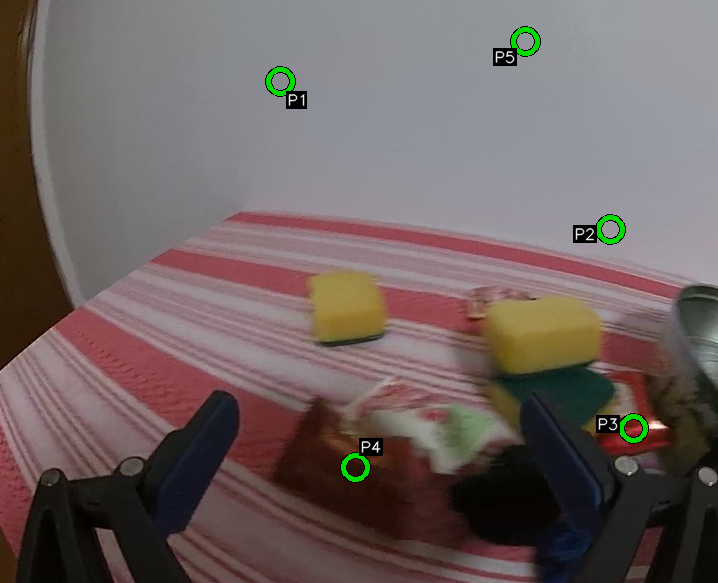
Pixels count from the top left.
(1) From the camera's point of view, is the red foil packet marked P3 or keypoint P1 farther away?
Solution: That's keypoint P1.
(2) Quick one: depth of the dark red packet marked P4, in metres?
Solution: Roughly 0.173 meters from the viewpoint.
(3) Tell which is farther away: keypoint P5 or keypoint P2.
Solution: It would be keypoint P2.
